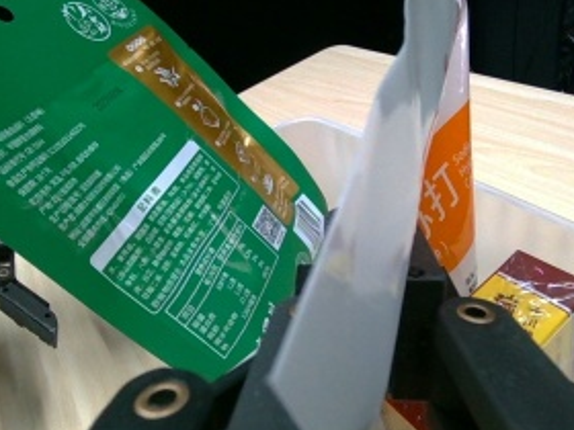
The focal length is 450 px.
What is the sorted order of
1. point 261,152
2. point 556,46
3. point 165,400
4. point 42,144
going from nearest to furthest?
point 165,400 < point 42,144 < point 261,152 < point 556,46

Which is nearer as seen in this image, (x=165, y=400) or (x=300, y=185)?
(x=165, y=400)

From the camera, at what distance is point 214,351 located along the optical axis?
0.680ft

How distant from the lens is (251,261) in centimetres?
23.7

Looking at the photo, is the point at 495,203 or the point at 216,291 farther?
the point at 216,291

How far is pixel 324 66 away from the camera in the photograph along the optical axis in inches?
22.51

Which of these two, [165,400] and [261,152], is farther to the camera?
[261,152]

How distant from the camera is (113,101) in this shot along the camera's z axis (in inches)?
8.34

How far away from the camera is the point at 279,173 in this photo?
28.8cm

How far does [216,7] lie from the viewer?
103.7cm

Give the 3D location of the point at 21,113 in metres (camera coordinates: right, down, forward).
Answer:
(-0.103, -0.039, 0.179)

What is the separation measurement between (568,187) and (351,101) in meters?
0.247

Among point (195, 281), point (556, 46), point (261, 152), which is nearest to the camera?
point (195, 281)

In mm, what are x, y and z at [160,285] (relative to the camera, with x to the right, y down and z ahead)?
(-54, 31, 198)

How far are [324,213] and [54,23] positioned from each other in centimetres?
19.0

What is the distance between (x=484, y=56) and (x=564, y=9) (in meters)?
0.224

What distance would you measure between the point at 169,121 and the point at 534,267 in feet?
0.593

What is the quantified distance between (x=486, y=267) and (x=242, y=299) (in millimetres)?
120

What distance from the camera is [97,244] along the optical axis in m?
0.182

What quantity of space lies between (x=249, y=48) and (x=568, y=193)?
3.147 feet

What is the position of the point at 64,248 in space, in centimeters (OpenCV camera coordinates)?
(-8.2, 1.3, 17.1)

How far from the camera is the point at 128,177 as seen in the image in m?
0.203

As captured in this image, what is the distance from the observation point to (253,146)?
273 millimetres
